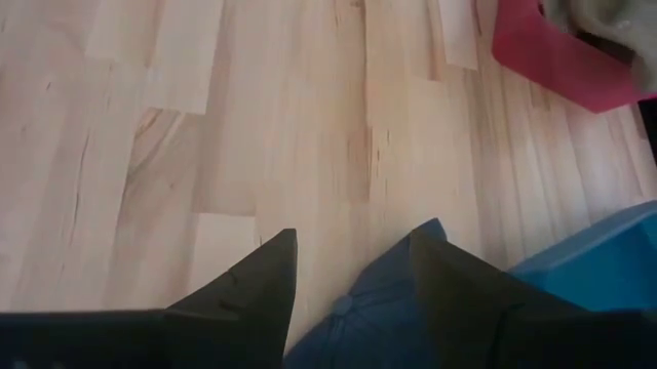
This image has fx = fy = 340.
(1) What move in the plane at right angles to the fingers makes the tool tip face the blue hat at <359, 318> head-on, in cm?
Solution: 1.3 centimeters right, then 11.2 centimeters down
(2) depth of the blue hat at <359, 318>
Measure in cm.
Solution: Around 23.2 centimeters
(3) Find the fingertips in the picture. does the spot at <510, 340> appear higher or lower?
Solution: Lower
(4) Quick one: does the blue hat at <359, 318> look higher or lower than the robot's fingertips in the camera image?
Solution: Lower
